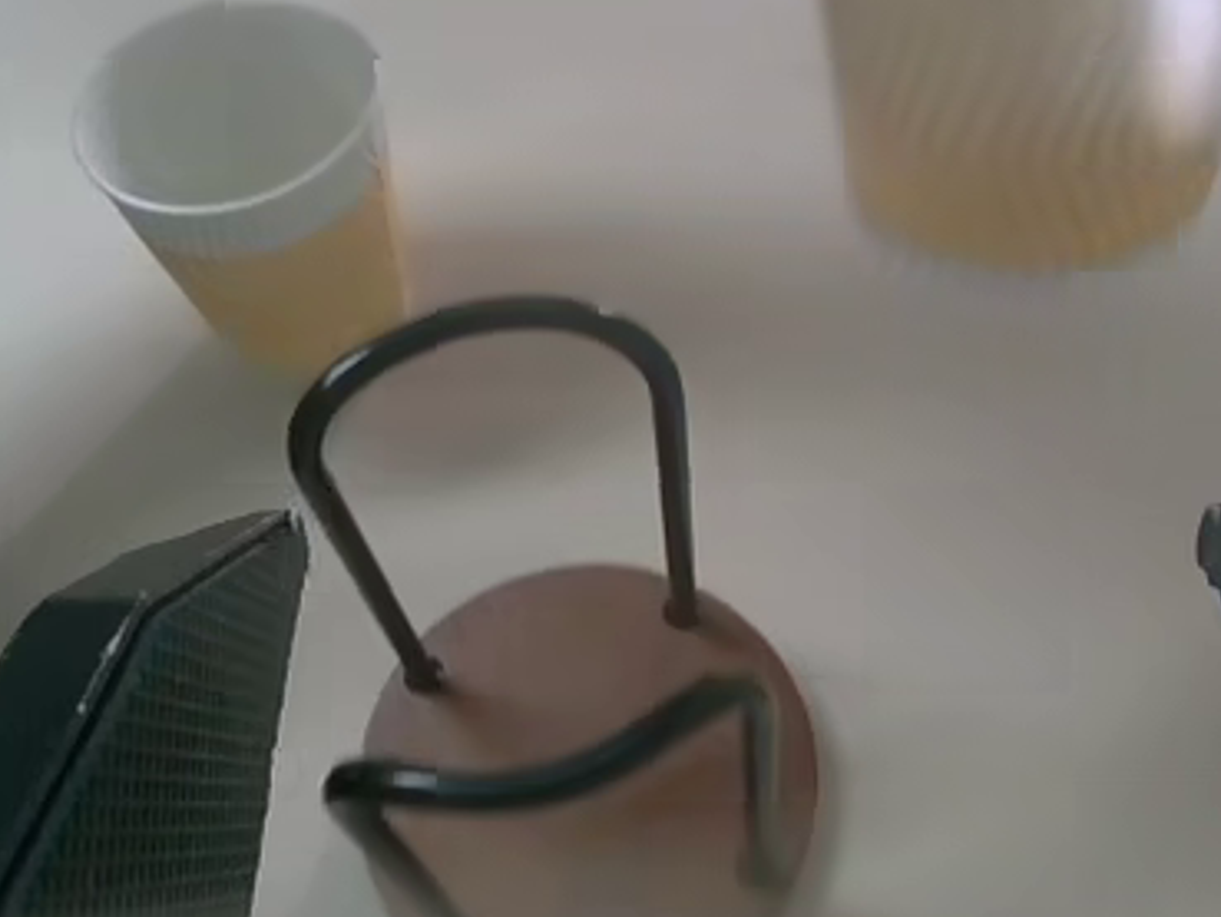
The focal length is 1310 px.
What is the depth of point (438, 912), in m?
0.28
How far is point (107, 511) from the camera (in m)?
0.35
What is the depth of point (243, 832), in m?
0.09
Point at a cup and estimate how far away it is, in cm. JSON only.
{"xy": [233, 117], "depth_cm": 33.5}
